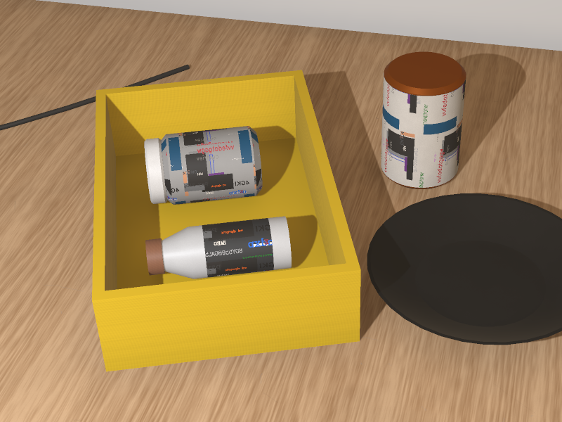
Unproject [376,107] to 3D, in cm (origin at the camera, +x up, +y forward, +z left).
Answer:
(10.9, 108.9, -10.0)

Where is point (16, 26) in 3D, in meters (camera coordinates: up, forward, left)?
(0.226, 1.262, 0.324)

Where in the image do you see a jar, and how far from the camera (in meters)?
(204, 165), 0.921 meters

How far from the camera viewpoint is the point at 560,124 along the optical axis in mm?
1050

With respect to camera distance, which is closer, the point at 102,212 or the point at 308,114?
the point at 102,212

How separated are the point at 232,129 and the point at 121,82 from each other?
0.254 meters

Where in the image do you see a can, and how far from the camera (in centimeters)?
(422,119), 92.0 centimeters

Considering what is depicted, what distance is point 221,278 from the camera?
2.525 ft

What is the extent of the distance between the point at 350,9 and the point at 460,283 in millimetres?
460

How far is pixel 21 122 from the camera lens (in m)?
1.083

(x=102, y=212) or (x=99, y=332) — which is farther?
(x=102, y=212)

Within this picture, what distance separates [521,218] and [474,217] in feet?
0.133

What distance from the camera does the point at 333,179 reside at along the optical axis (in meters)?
0.863

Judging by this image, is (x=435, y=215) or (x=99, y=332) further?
(x=435, y=215)

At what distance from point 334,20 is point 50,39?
34.0cm

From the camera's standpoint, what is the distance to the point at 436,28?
119.3 centimetres

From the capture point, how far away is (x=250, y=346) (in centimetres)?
80.5

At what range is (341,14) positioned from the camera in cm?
121.4

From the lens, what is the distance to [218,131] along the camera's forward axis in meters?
0.941
